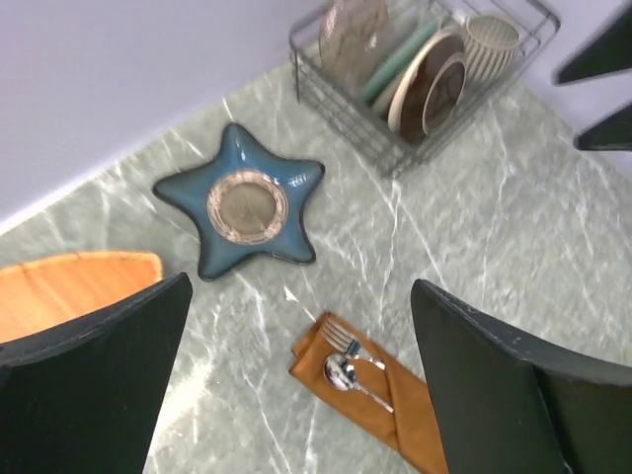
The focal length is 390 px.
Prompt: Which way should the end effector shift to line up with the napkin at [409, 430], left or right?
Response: right

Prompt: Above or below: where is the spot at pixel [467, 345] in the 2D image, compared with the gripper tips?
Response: below

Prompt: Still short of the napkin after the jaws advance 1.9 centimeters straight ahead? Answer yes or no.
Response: yes

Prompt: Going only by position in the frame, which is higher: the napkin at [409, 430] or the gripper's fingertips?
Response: the gripper's fingertips

